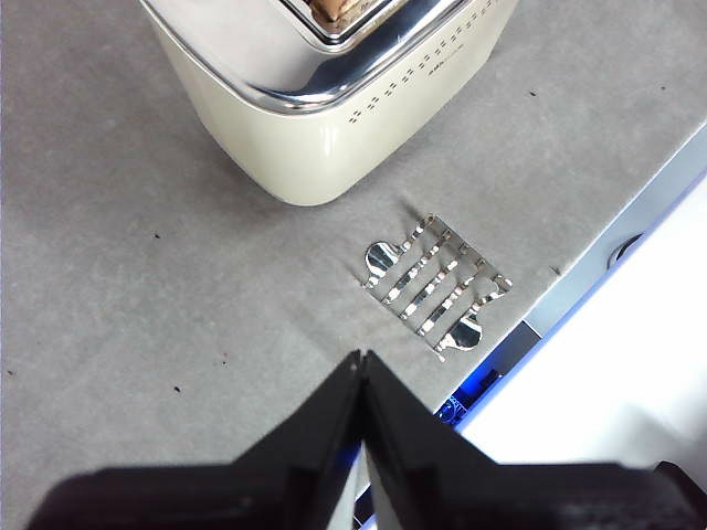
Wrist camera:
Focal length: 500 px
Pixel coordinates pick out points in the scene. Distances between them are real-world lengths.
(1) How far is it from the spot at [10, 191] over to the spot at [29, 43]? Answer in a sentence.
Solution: It's about 134 millimetres.
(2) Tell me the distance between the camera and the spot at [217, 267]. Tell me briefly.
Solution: Approximately 404 millimetres.
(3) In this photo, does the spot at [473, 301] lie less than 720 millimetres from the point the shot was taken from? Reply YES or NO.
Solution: YES
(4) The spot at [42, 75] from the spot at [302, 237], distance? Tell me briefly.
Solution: Best guess: 260 millimetres.
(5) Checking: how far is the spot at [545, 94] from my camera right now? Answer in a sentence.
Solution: The spot at [545, 94] sits about 454 millimetres away.
